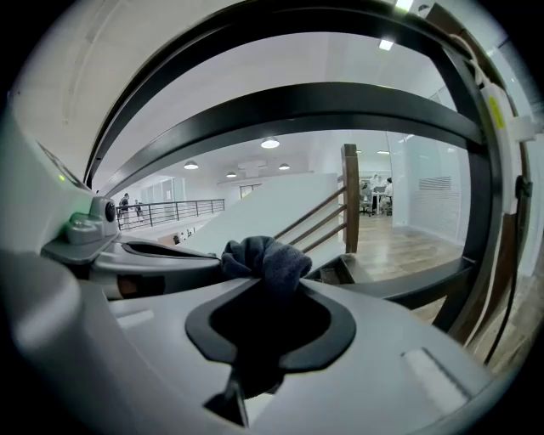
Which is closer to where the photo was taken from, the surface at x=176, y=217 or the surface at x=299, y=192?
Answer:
the surface at x=299, y=192
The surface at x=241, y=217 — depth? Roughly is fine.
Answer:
1.7 meters
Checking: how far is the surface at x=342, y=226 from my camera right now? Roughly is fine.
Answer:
1.4 meters
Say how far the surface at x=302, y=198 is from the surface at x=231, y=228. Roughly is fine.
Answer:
1.0 meters
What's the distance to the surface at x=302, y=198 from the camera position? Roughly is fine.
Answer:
1.5 meters
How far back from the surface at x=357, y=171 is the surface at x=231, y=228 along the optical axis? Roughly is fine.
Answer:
0.6 meters
